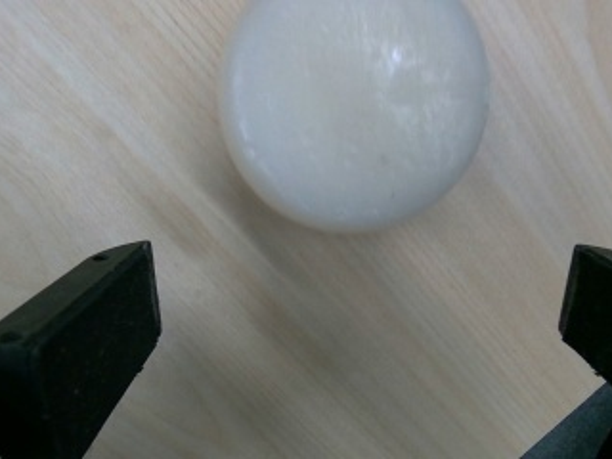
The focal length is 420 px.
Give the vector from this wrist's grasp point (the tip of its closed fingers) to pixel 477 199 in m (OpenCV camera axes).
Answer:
(0.042, -0.016, 0.021)

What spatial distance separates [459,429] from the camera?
14.8 centimetres

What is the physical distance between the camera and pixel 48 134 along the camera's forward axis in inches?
4.66

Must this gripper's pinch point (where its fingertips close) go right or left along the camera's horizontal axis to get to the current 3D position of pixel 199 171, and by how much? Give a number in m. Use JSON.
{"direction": "left", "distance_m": 0.044}

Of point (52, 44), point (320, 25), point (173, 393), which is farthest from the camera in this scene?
point (173, 393)

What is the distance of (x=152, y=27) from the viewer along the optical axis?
4.55 inches

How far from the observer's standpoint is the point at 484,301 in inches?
5.50

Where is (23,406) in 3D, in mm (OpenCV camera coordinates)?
(-38, 24, 57)

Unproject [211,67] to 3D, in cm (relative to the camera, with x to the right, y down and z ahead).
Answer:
(-2.7, -4.6, 11.9)

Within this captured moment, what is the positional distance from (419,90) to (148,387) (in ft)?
0.390

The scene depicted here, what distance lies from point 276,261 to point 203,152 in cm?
3.9

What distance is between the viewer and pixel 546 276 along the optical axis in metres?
0.140

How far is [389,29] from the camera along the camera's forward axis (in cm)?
8.6

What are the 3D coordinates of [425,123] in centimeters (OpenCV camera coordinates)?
(2.6, -2.3, 8.8)

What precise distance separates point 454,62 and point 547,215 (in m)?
0.076

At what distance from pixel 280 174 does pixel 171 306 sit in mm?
65

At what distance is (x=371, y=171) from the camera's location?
0.089 m

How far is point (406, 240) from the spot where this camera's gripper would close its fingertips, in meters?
0.029

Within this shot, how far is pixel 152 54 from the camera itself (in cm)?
11.7

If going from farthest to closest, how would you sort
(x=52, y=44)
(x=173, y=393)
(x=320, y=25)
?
(x=173, y=393), (x=52, y=44), (x=320, y=25)

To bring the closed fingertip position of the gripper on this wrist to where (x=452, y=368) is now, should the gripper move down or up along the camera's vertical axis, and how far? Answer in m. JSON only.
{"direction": "down", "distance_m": 0.042}

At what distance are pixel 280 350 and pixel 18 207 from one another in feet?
0.289

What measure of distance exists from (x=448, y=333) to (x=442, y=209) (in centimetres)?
4.3

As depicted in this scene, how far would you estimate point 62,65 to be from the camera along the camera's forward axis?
4.54 inches

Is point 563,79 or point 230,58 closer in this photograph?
point 230,58

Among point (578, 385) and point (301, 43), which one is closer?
point (301, 43)

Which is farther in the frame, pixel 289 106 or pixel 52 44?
pixel 52 44
